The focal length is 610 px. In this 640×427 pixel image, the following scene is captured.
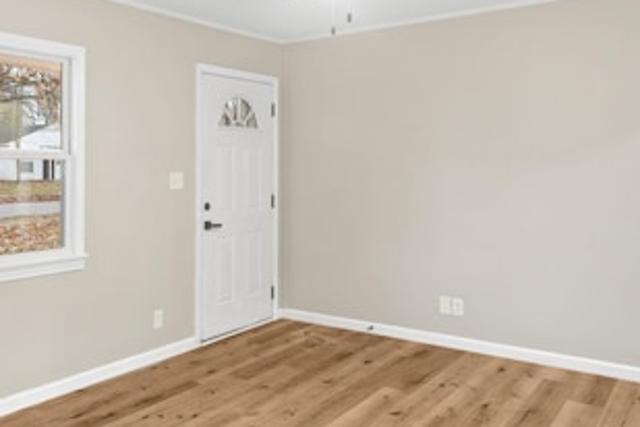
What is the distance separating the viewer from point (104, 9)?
378 cm

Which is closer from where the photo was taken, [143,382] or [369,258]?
[143,382]

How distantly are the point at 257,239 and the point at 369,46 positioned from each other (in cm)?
188

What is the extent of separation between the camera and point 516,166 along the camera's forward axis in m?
4.47

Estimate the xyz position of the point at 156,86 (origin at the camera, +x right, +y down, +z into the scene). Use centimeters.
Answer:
(-118, -92, 420)

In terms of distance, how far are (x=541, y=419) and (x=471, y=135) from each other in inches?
78.3

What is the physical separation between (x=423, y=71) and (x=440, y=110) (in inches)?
13.3

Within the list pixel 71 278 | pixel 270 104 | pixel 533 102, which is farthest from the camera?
pixel 270 104

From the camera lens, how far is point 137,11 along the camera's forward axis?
4.01 m

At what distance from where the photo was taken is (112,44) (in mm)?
3851

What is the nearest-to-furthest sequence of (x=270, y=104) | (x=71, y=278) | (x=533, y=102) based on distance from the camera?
(x=71, y=278) → (x=533, y=102) → (x=270, y=104)

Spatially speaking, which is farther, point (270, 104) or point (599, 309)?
point (270, 104)

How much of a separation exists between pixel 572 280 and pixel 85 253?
10.5 feet

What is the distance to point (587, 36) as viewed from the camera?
13.7 ft

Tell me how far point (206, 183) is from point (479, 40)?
2.30 metres

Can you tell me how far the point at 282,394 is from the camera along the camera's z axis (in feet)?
12.5

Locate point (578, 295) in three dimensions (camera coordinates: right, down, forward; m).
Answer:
(1.68, 0.52, 4.33)

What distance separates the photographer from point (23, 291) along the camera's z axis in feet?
11.3

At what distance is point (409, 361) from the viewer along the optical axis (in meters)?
4.48

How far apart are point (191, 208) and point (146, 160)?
59 centimetres

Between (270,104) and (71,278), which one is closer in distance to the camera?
(71,278)

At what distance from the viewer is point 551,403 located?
12.5 feet

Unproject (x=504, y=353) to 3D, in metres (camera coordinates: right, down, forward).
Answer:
(1.28, 0.97, 4.61)
